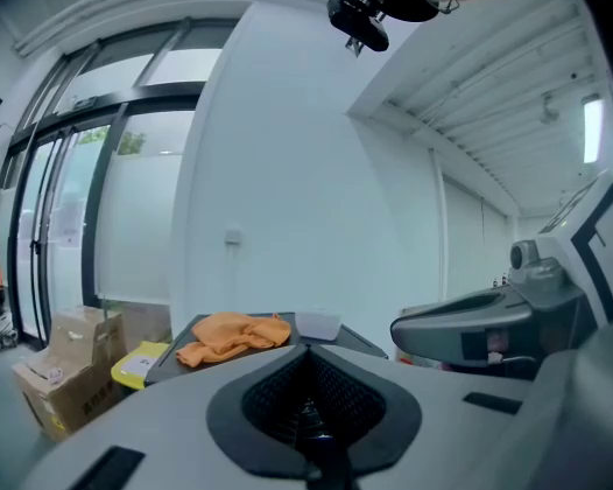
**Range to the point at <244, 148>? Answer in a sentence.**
I'd say 1.07 m.

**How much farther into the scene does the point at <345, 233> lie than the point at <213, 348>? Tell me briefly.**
0.86 m farther.

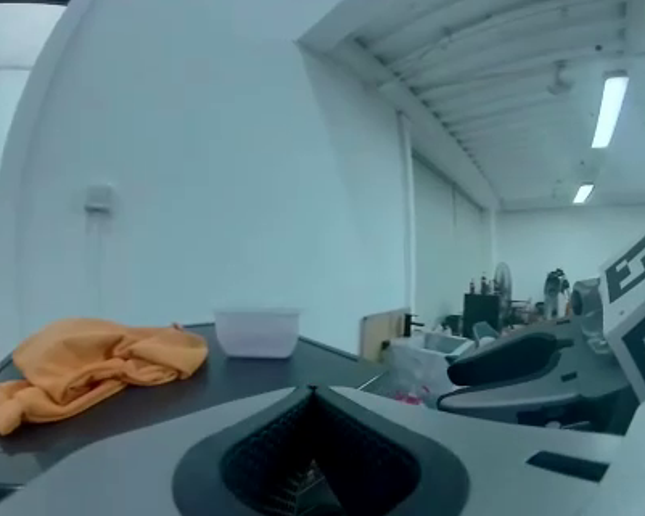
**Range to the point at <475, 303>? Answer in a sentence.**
I'd say 2.27 m.

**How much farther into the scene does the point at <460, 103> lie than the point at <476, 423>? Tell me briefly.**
1.93 m farther.

